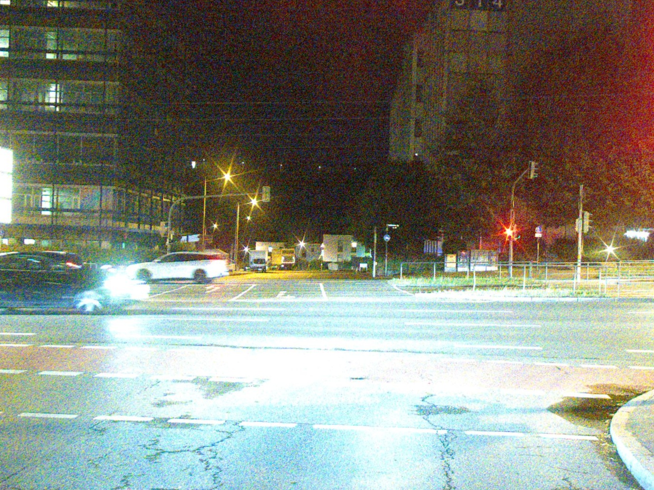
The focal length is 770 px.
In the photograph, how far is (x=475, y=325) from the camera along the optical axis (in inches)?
646

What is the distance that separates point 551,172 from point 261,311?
37853mm

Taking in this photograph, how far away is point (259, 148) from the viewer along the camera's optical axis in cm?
3147

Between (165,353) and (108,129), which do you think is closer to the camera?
(165,353)

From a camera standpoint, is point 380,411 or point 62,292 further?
point 62,292

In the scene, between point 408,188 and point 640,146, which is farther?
point 408,188

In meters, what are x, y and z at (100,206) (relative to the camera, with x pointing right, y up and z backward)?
(-17.35, 2.82, -59.91)

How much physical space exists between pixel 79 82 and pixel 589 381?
186ft

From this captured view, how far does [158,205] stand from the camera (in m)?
75.1

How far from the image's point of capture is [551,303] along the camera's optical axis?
2212 cm

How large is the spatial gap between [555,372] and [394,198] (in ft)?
157

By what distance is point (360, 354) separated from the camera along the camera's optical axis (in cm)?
1188

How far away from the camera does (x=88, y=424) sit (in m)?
6.88

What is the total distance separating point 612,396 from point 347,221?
6974 cm

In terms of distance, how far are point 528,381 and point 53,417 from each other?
565cm

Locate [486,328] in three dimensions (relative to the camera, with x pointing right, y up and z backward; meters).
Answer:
(3.37, -1.67, -16.00)

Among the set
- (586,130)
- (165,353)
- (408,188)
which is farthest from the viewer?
(408,188)

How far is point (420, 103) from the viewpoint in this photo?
76251 millimetres

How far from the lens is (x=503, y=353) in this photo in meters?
12.3

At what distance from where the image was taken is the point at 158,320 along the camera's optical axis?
17.2 m

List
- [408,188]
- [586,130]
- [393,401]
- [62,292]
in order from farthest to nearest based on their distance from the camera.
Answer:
1. [408,188]
2. [586,130]
3. [62,292]
4. [393,401]

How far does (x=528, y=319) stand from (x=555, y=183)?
37095 millimetres

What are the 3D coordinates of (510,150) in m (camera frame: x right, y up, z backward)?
(13.53, 6.64, -55.85)
